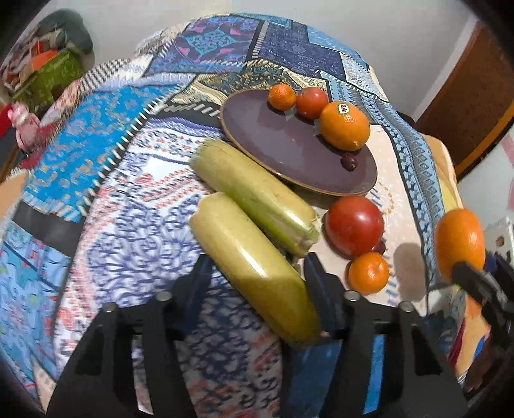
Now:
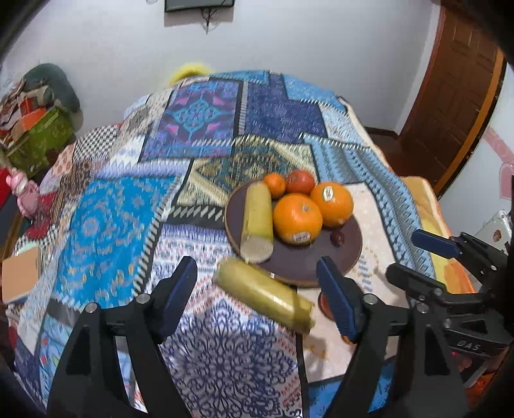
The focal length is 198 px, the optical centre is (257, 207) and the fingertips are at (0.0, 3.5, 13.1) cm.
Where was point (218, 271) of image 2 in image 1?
[198, 151]
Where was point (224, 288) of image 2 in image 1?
[200, 174]
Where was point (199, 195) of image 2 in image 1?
[197, 96]
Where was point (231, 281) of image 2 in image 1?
[211, 161]
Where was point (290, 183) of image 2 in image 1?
[301, 97]
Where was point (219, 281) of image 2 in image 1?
[196, 164]
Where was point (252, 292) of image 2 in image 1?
[237, 177]
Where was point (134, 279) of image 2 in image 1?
[101, 169]
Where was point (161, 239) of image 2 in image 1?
[143, 129]
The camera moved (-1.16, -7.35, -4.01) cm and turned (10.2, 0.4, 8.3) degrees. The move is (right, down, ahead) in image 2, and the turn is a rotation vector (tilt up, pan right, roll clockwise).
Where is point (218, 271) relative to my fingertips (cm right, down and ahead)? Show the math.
Same point in image 1: (198, 151)
Lens distortion: too large to triangulate
Depth by eye ≈ 18.7 cm
Right of the camera ≈ -3.9 cm
Down from the camera ≈ 6.4 cm
From the fingertips = (right, down, depth) - fingertips = (-3.9, 6.4, 18.7) - (0.0, 3.5, 13.1) = (-3.9, 2.9, 5.6) cm
Would the fingertips close on that exact spot? no
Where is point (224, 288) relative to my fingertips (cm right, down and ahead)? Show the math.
Same point in image 1: (200, 174)
Lens distortion: too large to triangulate
Depth by eye ≈ 18.7 cm
Right of the camera ≈ -3.4 cm
Down from the camera ≈ 8.2 cm
From the fingertips = (right, down, depth) - fingertips = (-3.4, 8.2, 18.7) - (0.0, 3.5, 13.1) = (-3.4, 4.7, 5.6) cm
Would the fingertips close on that exact spot? no
